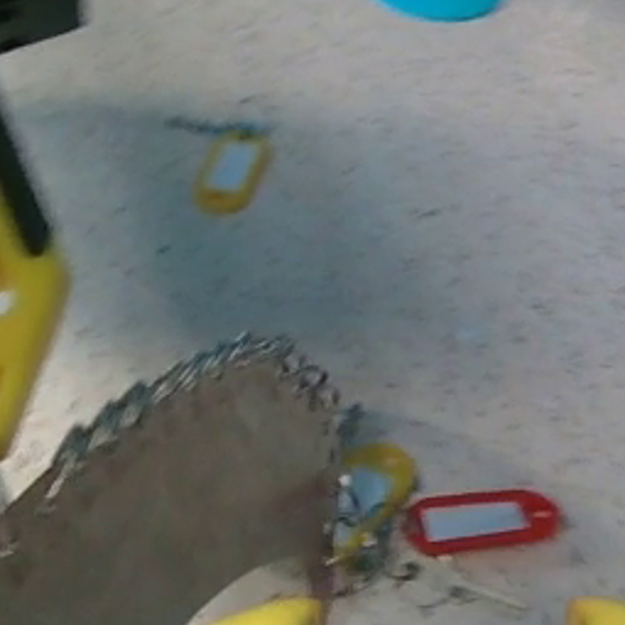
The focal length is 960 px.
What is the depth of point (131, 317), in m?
0.335
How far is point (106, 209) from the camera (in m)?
0.371
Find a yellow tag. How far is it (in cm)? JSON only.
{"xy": [234, 170], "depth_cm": 39.3}
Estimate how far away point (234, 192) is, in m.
0.384
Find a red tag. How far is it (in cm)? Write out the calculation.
Pixel: (444, 525)
Edges: (402, 529), (558, 514)
Size in the image = sqrt((558 - 402)^2 + (529 - 514)^2) = 157 px
Actual size ≈ 4.8 cm
Distance from the camera = focal length * actual size / size in the image = 960 * 4.8 / 157 = 29.4 cm
